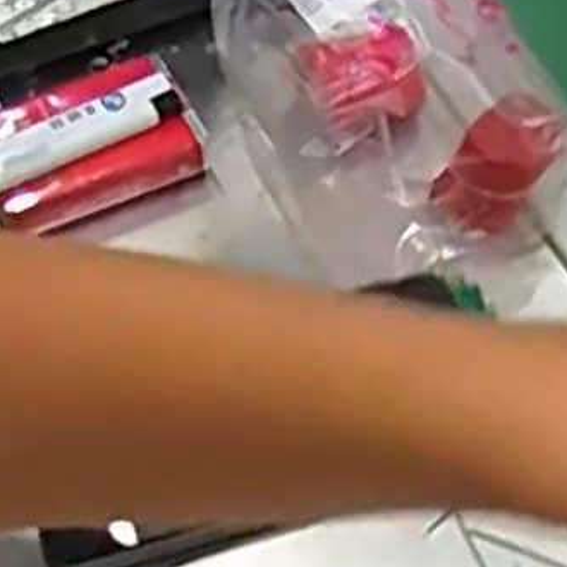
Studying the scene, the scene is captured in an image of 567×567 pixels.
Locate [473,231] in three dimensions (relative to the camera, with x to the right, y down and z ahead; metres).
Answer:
(0.077, -0.021, 0.499)

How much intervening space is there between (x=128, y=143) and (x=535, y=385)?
28.9 centimetres

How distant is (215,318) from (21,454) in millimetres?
60

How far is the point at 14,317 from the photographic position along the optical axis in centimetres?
30.7

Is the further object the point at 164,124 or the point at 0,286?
the point at 164,124

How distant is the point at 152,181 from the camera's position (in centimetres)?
51.6

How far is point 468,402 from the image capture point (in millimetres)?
258

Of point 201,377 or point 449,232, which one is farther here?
point 449,232

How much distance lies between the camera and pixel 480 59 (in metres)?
0.468

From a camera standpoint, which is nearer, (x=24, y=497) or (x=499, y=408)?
(x=499, y=408)

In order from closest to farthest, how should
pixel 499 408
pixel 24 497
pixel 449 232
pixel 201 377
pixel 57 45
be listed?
pixel 499 408, pixel 201 377, pixel 24 497, pixel 449 232, pixel 57 45

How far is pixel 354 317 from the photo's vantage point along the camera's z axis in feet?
0.903

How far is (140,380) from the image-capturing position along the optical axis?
0.294 m

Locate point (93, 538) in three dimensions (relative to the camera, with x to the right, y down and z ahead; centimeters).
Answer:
(-6.1, 8.3, 41.8)

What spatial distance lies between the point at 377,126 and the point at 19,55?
0.179 meters

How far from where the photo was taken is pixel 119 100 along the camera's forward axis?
0.508 m

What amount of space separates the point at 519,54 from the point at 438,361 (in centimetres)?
25.8

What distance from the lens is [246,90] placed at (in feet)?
1.795

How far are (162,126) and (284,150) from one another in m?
0.054

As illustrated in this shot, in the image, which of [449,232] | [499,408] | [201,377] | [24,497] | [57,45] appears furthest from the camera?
[57,45]

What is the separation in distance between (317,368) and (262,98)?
0.287 m

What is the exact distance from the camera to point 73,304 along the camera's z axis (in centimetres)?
30.4

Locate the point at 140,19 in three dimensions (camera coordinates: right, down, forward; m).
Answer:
(-0.065, -0.119, 0.562)
